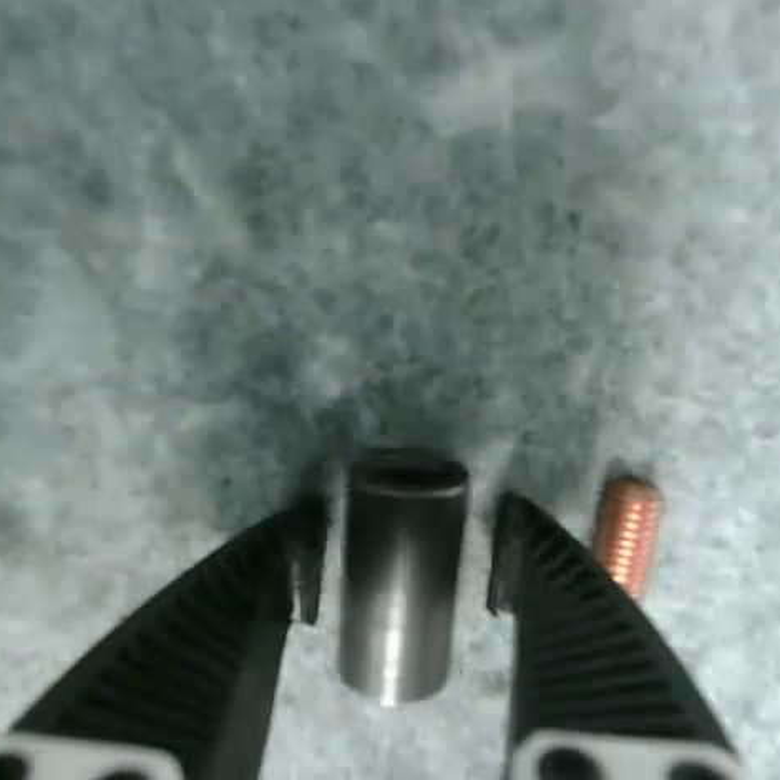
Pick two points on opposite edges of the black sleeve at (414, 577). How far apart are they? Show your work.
Actual span ≈ 2.0 cm
Endpoints: (343, 575), (456, 579)
Span in the image = √((456 − 343)² + (579 − 575)²) = 113 px
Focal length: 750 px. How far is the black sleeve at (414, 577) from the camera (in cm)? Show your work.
Depth = focal length × actual span / span in the image = 750 × 2.0 / 113 = 13.3 cm
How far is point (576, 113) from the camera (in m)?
0.12
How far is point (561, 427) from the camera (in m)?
0.14
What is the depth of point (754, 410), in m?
0.14
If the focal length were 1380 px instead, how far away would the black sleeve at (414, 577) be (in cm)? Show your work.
Depth = focal length × actual span / span in the image = 1380 × 2.0 / 113 = 24.4 cm
